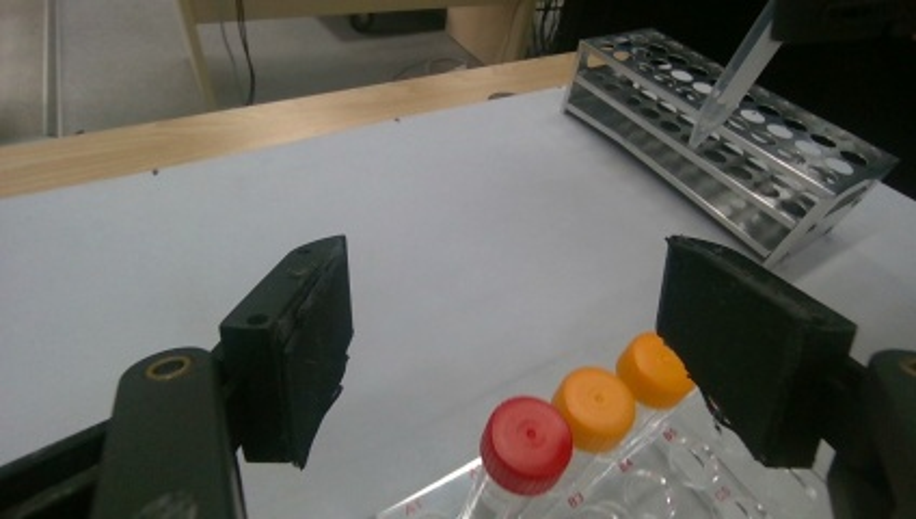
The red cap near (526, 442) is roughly two centimetres across.
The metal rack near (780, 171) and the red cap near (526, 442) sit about thirty-two centimetres from each other.
